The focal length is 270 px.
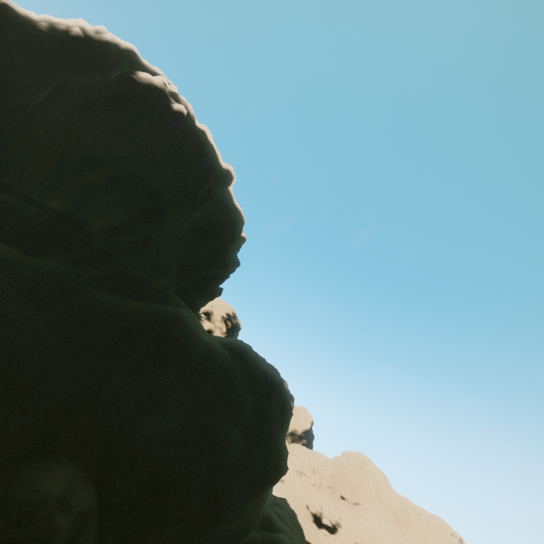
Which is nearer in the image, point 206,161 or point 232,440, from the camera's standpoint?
point 232,440

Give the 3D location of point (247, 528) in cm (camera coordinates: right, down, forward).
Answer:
(-187, 1982, 2103)

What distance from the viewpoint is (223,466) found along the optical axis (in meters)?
19.4

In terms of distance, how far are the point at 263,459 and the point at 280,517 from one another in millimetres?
20908

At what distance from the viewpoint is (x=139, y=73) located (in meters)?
23.8

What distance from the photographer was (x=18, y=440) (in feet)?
45.8

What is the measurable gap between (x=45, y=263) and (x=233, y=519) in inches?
909

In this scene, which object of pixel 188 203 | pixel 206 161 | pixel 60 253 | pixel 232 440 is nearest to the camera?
pixel 232 440

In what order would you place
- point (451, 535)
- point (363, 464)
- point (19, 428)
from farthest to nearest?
point (363, 464) → point (451, 535) → point (19, 428)

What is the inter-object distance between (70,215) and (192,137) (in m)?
13.8

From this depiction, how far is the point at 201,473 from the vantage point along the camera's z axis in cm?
1808

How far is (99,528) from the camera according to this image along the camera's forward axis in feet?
47.0

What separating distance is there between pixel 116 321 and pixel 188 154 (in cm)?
1791

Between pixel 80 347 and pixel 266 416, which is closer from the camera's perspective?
pixel 80 347

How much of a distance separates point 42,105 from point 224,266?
24977 millimetres

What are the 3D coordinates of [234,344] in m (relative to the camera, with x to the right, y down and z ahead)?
(-4.59, 8.82, 33.00)

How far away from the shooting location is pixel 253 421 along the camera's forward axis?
23578 millimetres

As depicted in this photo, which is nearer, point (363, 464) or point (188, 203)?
point (188, 203)

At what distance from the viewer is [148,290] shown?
28.0 meters

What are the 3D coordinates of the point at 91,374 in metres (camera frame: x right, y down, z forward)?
(-12.73, 7.22, 19.17)

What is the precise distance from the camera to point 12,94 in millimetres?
20453

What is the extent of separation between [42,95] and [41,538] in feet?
92.6

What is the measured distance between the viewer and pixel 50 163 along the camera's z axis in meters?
22.6
